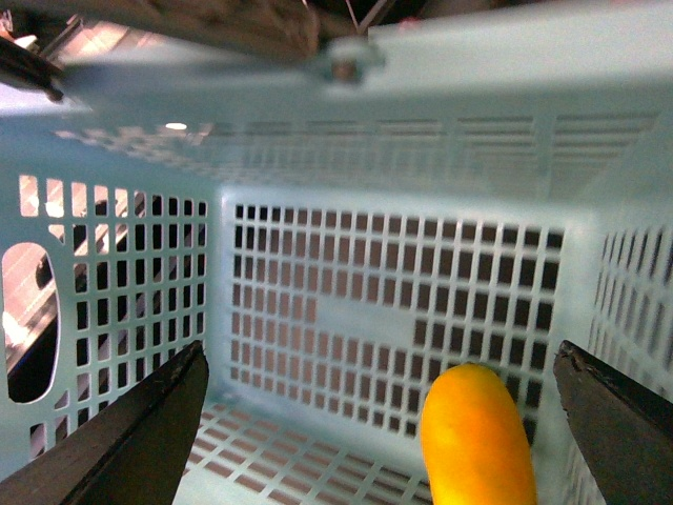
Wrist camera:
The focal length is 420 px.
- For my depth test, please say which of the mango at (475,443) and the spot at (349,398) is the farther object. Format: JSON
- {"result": "spot at (349,398)"}
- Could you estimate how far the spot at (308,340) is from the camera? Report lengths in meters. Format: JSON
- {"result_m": 0.36}
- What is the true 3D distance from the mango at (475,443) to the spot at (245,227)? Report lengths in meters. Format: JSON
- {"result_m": 0.25}
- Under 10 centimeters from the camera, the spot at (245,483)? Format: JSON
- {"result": false}
